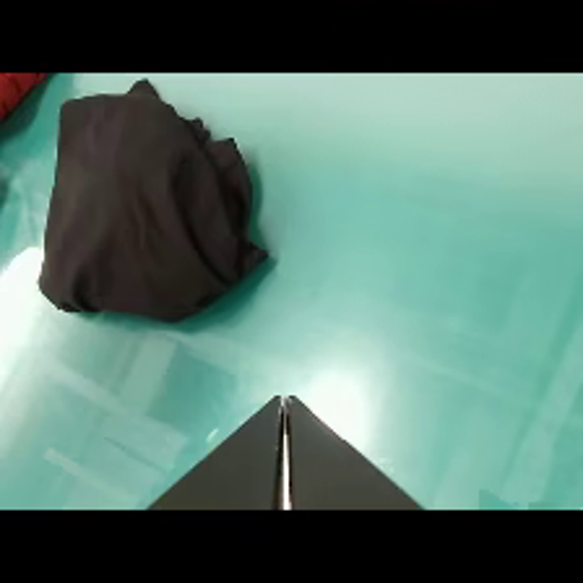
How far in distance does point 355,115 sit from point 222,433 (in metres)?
0.310

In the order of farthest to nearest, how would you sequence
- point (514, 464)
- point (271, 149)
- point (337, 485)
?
point (271, 149), point (514, 464), point (337, 485)

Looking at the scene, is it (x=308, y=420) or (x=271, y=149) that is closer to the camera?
(x=308, y=420)

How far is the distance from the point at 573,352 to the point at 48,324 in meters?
0.486

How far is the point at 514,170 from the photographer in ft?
1.552

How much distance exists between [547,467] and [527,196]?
204 millimetres

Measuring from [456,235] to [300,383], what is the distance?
6.81 inches

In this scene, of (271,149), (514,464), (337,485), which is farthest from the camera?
(271,149)

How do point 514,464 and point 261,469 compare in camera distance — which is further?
point 514,464

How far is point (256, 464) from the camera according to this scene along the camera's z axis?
0.399ft

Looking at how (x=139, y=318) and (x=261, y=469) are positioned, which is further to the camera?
(x=139, y=318)

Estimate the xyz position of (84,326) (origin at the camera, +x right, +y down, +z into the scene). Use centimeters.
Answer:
(-17.1, 0.3, 60.5)

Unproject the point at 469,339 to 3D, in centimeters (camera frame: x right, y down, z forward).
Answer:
(16.3, 1.2, 45.0)

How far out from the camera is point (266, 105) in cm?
58.9

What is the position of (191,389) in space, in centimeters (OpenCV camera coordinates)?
(-5.5, 5.8, 53.4)

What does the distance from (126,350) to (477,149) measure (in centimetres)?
36.0

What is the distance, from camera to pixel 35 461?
58.2cm

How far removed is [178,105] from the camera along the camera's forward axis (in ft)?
2.095

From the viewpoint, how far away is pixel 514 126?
48.3 cm

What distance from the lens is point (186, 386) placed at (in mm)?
537

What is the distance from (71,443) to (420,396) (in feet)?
1.076

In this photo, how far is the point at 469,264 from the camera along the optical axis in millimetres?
466

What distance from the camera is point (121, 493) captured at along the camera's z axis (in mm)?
533
